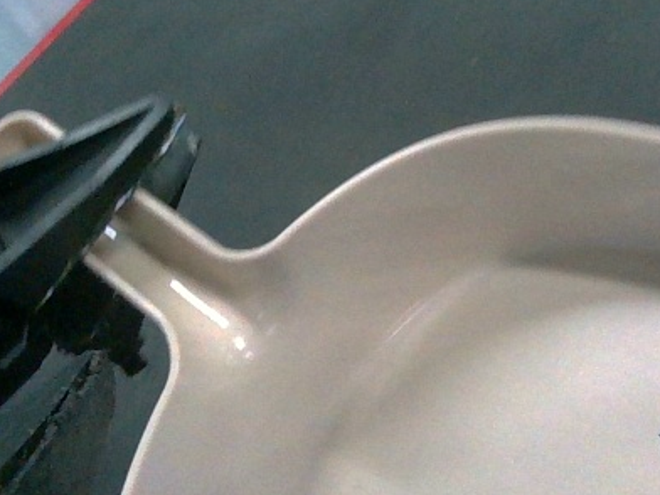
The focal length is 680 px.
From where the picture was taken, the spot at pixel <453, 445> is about 22.2cm away.
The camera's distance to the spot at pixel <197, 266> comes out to 21.6cm.
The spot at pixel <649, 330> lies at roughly 21.1cm from the camera.
